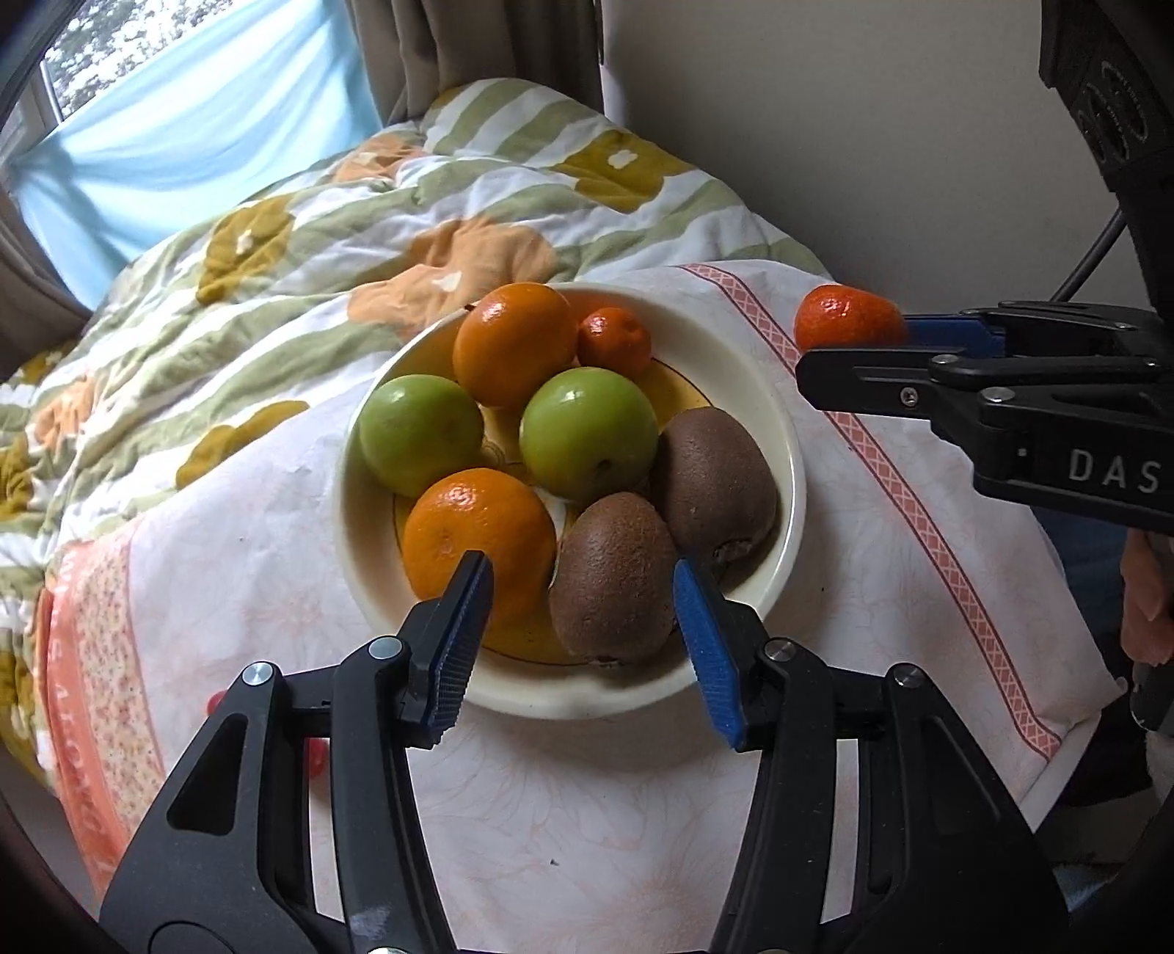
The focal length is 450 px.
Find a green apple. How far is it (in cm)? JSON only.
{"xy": [588, 425], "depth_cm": 15.9}
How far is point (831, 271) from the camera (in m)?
0.712
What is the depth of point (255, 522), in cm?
20.0
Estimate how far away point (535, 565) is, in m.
0.144
